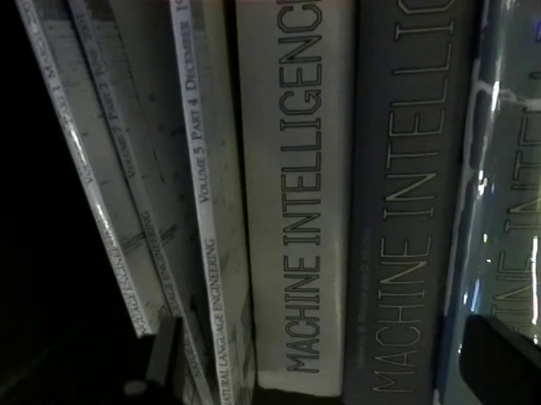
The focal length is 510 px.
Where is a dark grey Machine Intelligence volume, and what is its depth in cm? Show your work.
Pixel: (405, 223)
Opposite edges: (351, 205), (454, 209)
Apparent size = √((454 − 351)² + (209 − 205)²) = 103 px
True size ≈ 3.8 cm
Depth = focal length × true size ÷ apparent size = 510 × 3.8 ÷ 103 = 18.8 cm
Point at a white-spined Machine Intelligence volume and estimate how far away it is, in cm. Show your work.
Pixel: (298, 223)
Opposite edges: (246, 198), (349, 198)
Apparent size = 349 − 246 = 103 px
True size ≈ 4.1 cm
Depth = focal length × true size ÷ apparent size = 510 × 4.1 ÷ 103 = 20.3 cm
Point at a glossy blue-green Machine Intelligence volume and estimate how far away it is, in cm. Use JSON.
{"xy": [523, 223], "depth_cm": 18.5}
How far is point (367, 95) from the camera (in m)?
0.181
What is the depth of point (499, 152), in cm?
17.6
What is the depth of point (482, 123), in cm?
17.5
